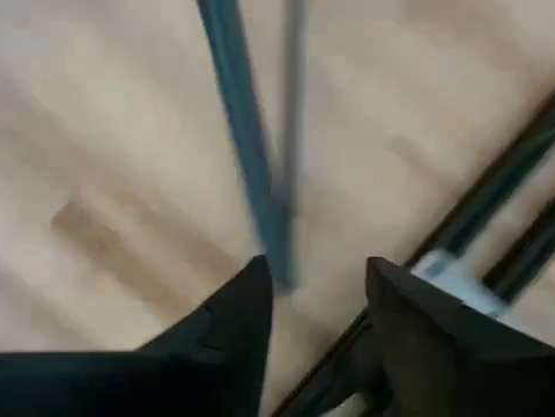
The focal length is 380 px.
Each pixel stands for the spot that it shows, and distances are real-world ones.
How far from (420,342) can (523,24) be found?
0.913 ft

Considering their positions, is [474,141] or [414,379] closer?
[414,379]

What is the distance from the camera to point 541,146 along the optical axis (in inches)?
9.51

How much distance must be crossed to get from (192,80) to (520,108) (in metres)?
0.23

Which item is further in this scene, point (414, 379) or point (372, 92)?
point (372, 92)

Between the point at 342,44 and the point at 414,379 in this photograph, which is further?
the point at 342,44

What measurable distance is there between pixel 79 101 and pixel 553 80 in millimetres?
335

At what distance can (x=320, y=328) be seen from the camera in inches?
10.80

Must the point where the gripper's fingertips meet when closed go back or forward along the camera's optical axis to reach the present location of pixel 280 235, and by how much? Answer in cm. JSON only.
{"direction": "forward", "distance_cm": 15.7}

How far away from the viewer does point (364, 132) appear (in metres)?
0.26

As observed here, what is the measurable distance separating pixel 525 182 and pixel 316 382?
7.80 inches

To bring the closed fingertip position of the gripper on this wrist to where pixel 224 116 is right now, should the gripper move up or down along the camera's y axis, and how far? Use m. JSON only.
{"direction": "up", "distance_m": 0.083}

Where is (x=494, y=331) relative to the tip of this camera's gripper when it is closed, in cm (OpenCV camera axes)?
(2.4, 0.3, -4.6)

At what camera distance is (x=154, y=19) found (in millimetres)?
257

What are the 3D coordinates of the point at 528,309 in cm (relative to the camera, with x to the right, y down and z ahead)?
(17.9, 7.2, 25.9)

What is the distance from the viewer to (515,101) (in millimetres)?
259

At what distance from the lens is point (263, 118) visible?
0.26m

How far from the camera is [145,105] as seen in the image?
263 millimetres

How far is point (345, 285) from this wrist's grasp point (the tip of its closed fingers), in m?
0.17

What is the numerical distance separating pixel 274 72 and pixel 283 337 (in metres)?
0.19

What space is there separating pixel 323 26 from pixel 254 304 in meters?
0.24

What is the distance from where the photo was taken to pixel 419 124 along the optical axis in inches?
10.30

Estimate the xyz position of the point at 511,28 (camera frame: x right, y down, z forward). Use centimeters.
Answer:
(16.4, -12.6, 25.5)

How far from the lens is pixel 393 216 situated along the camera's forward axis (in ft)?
0.88

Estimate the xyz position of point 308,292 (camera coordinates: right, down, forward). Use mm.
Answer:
(22, 61, 272)
